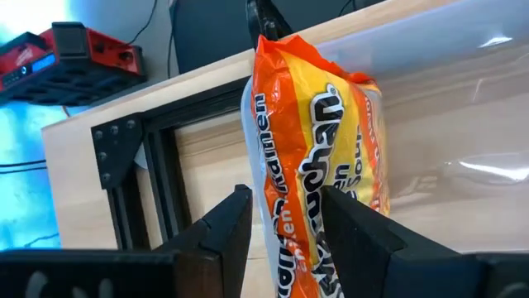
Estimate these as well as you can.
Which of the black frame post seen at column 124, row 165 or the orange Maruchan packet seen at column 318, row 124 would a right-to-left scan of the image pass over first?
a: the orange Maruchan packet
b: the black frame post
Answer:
a
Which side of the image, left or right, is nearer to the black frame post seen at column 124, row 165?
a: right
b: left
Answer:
b
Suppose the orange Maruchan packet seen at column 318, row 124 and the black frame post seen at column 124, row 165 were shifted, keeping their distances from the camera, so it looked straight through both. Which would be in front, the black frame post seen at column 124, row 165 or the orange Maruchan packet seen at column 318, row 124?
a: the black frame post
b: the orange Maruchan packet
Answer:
b
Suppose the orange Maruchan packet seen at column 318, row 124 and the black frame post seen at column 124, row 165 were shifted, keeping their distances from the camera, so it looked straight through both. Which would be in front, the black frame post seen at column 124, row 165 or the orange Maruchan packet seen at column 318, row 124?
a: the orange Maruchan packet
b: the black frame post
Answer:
a
